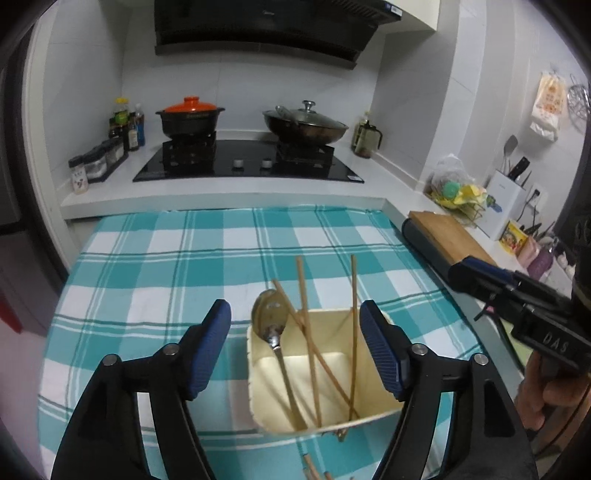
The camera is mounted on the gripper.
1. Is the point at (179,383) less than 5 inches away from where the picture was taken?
yes
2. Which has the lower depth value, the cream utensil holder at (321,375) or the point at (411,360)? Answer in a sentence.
Looking at the cream utensil holder at (321,375) and the point at (411,360), the camera sits closer to the point at (411,360).
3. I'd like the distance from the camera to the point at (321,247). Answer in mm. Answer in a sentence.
The range from the camera to the point at (321,247) is 517 millimetres.
